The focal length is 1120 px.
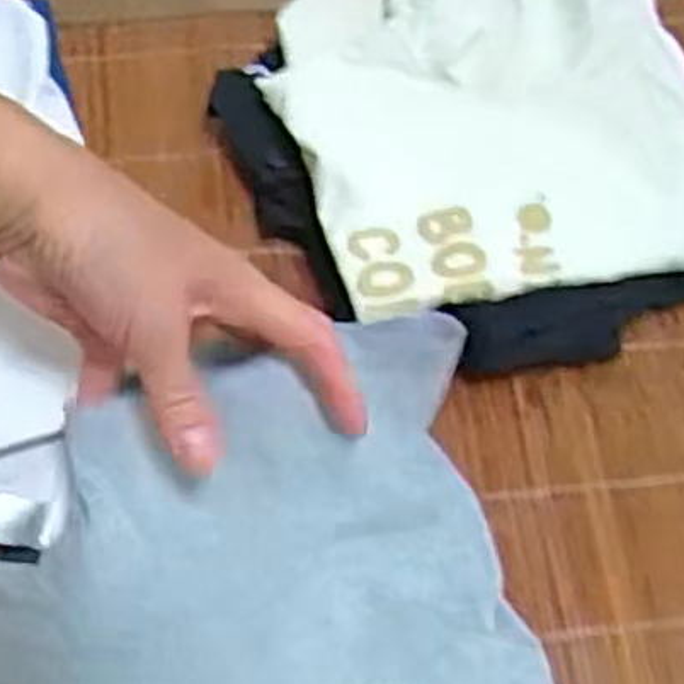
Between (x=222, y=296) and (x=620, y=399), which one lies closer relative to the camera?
(x=222, y=296)

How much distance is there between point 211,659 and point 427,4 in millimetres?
350

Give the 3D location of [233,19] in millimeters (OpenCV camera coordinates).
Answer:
(-63, -188, 657)

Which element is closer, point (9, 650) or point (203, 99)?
point (9, 650)

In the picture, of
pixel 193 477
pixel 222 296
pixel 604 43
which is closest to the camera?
pixel 222 296

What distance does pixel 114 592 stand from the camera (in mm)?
449

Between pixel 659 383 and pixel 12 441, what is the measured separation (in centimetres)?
32.0

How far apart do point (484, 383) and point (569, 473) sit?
0.061 m

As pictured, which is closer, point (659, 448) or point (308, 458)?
point (308, 458)

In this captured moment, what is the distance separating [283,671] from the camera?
453 millimetres

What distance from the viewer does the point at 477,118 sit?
1.927 feet

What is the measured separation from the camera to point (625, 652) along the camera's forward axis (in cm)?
52.2

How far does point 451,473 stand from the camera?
537mm

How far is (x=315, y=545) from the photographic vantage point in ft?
1.558

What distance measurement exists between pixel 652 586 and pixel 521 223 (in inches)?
7.33

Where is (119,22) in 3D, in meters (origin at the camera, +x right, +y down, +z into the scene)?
(-0.130, -0.187, 0.659)

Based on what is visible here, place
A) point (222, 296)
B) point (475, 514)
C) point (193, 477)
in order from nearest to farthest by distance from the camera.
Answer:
1. point (222, 296)
2. point (193, 477)
3. point (475, 514)

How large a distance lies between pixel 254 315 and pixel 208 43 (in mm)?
293

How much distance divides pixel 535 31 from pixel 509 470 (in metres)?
0.232

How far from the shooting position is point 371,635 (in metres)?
0.476

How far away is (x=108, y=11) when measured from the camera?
0.663 m

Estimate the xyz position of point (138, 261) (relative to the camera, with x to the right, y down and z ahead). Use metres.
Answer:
(-0.068, -0.027, 0.372)

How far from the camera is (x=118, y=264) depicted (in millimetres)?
373
